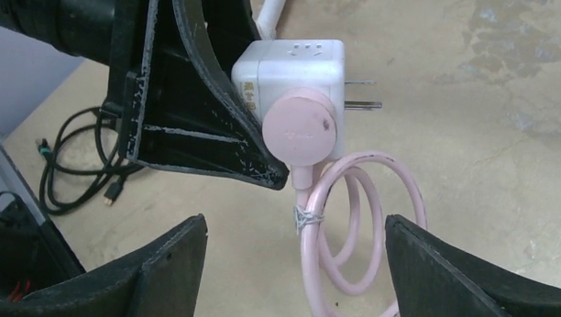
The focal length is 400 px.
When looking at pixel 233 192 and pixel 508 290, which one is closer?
pixel 508 290

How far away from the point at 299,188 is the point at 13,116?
2.129ft

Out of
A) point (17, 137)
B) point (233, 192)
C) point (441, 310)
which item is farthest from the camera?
point (17, 137)

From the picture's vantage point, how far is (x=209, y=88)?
0.598ft

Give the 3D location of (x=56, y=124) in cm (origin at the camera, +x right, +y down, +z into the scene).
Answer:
(-33.1, -5.1, 60.2)

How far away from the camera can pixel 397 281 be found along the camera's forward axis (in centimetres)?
12.9

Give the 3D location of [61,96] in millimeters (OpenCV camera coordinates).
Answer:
(-342, -97, 637)

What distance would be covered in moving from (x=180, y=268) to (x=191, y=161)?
10.1 centimetres

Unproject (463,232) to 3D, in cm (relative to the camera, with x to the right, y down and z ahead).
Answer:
(14.2, 5.7, 30.3)

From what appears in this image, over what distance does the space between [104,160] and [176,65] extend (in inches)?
14.26

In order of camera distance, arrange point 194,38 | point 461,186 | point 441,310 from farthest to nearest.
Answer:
point 461,186
point 194,38
point 441,310

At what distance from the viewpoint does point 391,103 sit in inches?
15.19

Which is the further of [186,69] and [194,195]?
[194,195]

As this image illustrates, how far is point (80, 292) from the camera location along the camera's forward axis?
73 mm

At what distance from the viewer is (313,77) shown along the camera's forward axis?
19.4cm

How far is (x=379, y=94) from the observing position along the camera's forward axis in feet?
1.30

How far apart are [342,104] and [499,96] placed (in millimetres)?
226

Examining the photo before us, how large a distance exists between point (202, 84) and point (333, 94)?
0.206ft

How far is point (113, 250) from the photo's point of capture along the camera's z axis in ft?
1.43

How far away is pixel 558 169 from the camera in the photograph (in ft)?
0.97

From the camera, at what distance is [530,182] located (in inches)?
11.80

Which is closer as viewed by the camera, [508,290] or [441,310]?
[508,290]

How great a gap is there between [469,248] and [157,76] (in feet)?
0.83
